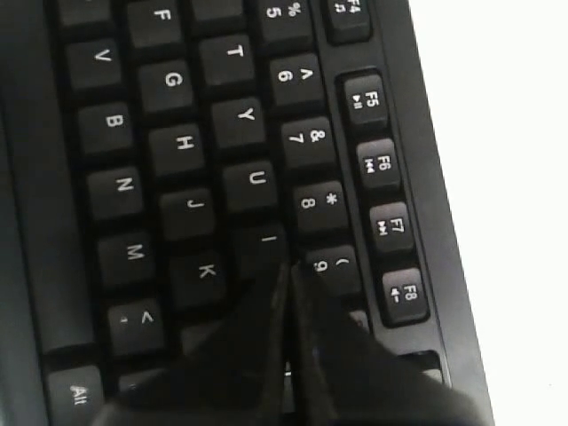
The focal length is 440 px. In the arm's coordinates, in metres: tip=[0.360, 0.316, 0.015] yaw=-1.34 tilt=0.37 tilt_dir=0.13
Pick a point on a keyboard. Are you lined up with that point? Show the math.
Keyboard: pixel (177, 150)
Where the gripper would land: (287, 311)
Gap right in the image: about -0.033 m
Gap up in the image: about 0.046 m
Image right, in the arm's axes = (cos(yaw), sin(yaw)) = (cos(-1.34), sin(-1.34)) = (0.229, -0.973)
Image up, in the arm's axes = (-sin(yaw), cos(yaw)) = (0.973, 0.229)
Move = gap right * image right + gap up * image up = -0.033 * (0.229, -0.973) + 0.046 * (0.973, 0.229) = (0.037, 0.043) m
New position = tip + move = (0.360, 0.316) + (0.037, 0.043) = (0.397, 0.359) m
Distance to move = sqrt(0.037^2 + 0.043^2) = 0.057 m
Lined up (within 0.02 m)? 0.057 >= 0.02, so no
